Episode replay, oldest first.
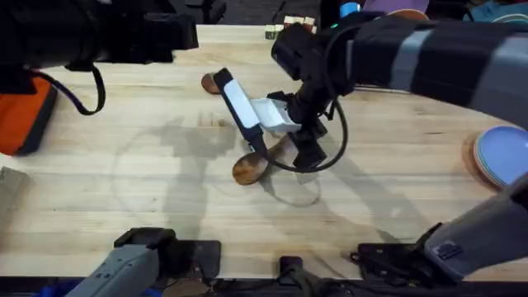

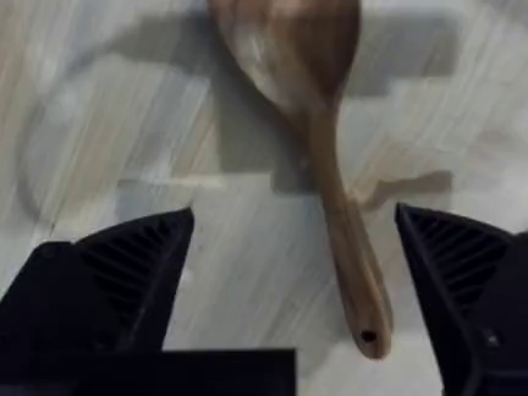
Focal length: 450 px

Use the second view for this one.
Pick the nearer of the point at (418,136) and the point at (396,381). the point at (418,136)
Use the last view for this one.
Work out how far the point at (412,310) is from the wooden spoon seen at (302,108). 0.144 metres
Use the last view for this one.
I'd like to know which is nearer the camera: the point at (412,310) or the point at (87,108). the point at (87,108)
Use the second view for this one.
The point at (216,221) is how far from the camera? 0.253 metres
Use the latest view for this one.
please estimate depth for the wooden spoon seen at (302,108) 0.212 metres
